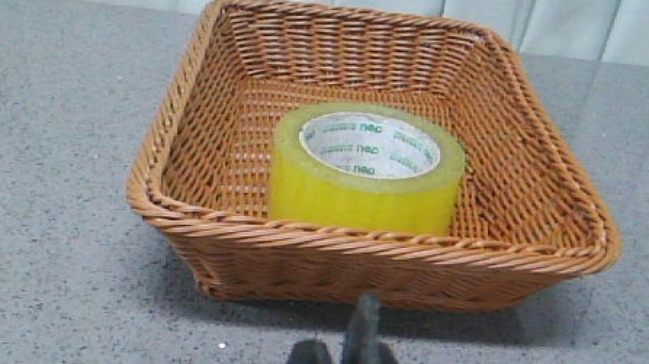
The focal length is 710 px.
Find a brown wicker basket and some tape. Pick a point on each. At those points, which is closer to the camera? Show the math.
Brown wicker basket: pixel (532, 226), depth ≈ 41.3 cm
Tape: pixel (402, 182), depth ≈ 37.0 cm
Depths: 37.0 < 41.3
Closer to the camera: tape
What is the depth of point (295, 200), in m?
0.38
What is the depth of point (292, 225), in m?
0.32
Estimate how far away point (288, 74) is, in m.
0.60
